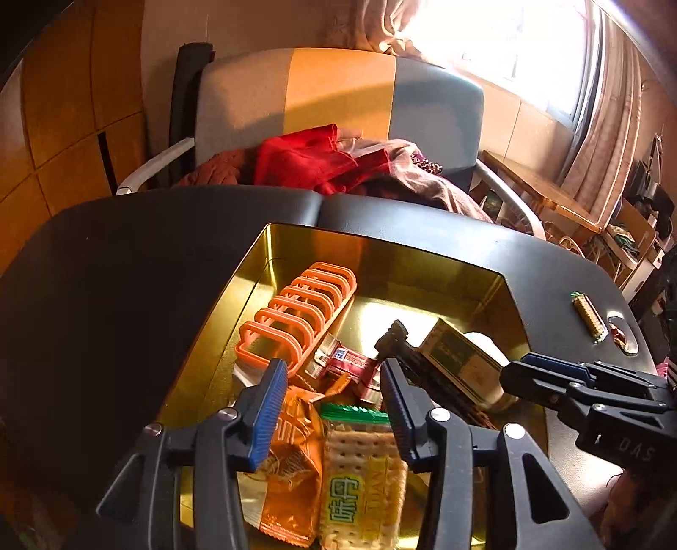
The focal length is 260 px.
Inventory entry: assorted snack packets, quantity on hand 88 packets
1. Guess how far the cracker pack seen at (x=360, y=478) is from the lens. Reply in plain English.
The z-distance from the camera to the cracker pack seen at (x=360, y=478) is 4.6 inches.
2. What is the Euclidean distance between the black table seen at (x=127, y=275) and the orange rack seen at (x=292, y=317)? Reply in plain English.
Measured point to point, the black table seen at (x=127, y=275) and the orange rack seen at (x=292, y=317) are 10.7 inches apart.
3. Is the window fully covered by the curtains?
No, bright light comes through.
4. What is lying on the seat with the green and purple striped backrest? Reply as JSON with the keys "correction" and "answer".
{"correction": "the backrest is not green and purple; it has beige, yellow and blue-grey sections", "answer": "a pile of red and pinkish cloth"}
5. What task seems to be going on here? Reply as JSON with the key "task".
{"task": "picking up or placing items in a box that holds packaged snacks"}
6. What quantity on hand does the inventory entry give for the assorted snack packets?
88 packets
